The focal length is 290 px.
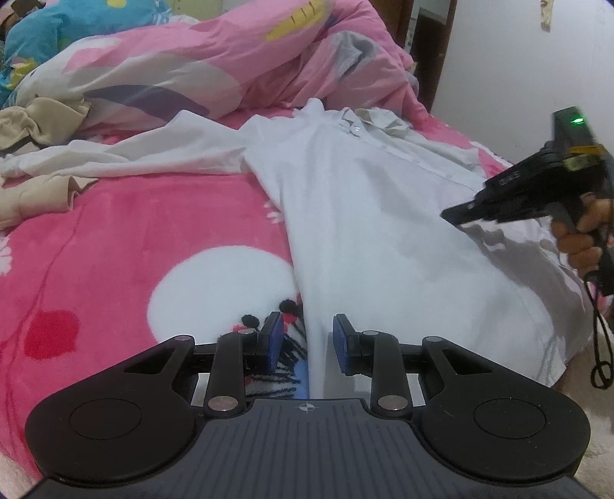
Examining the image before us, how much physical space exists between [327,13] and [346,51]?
137 millimetres

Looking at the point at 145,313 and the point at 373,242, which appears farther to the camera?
the point at 373,242

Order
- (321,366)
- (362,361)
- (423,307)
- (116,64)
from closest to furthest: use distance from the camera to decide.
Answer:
(362,361) < (321,366) < (423,307) < (116,64)

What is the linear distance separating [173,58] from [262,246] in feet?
1.197

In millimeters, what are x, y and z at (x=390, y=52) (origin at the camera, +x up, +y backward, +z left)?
(595, -665, -243)

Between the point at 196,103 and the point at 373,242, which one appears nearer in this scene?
the point at 373,242

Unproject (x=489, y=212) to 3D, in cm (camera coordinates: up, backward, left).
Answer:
(4.0, -22.6, -16.8)

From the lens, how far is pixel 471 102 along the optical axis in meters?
1.443

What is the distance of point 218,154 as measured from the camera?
1.013ft

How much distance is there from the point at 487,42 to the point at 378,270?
196.1 cm

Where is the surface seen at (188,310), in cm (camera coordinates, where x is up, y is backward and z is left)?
(-3.3, -15.9, 7.1)

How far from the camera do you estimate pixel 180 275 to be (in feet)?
0.588

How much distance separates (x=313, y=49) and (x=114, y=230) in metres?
0.603

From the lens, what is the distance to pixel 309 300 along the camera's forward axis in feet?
0.541

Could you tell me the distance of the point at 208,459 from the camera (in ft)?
0.139

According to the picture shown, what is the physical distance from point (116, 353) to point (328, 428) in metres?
0.132

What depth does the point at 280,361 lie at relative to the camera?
144mm

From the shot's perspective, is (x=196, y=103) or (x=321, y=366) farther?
(x=196, y=103)

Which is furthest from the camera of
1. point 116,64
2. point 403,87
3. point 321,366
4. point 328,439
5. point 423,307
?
point 403,87

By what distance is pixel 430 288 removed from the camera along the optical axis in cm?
18.8

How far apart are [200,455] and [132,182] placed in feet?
1.014

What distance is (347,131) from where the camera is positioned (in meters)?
0.496

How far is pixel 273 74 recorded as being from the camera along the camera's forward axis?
1.713 feet
